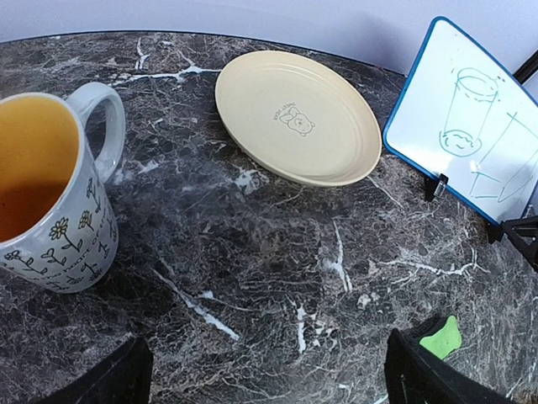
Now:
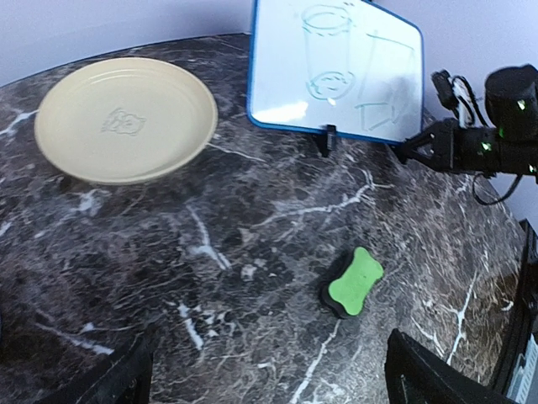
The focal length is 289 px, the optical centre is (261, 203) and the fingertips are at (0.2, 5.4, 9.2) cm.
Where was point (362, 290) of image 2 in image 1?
[440, 354]
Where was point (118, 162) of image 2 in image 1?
[284, 155]
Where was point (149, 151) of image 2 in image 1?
[313, 157]
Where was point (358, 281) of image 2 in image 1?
[441, 345]
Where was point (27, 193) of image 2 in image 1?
[185, 144]
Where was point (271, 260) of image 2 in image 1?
[384, 298]
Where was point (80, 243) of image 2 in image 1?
[227, 214]
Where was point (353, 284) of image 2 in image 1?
[437, 345]
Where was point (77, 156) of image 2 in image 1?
[247, 132]
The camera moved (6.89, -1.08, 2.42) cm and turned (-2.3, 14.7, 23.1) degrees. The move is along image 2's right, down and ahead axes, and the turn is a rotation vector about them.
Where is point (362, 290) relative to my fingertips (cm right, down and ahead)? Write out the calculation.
Same point in image 1: (440, 354)
Lens distortion: too large to triangulate
Depth ~ 25.3 cm
Right of the camera ~ 9.5 cm
Down from the camera ~ 8.2 cm
From the fingertips = (right, down, depth) - fingertips = (9.5, 8.2, 25.3) - (0.2, 5.4, 9.2) = (9.3, 2.8, 16.1) cm
Would closing now pinch that exact spot? no
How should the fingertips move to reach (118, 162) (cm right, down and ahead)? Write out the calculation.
Same point in image 1: (284, 155)
Lens distortion: too large to triangulate
Depth ~ 25.8 cm
Right of the camera ~ -14.0 cm
Down from the camera ~ -4.0 cm
From the fingertips = (right, down, depth) - fingertips = (-14.0, -4.0, 25.8) - (0.2, 5.4, 9.2) = (-14.2, -9.4, 16.6) cm
Would closing now pinch that exact spot? no
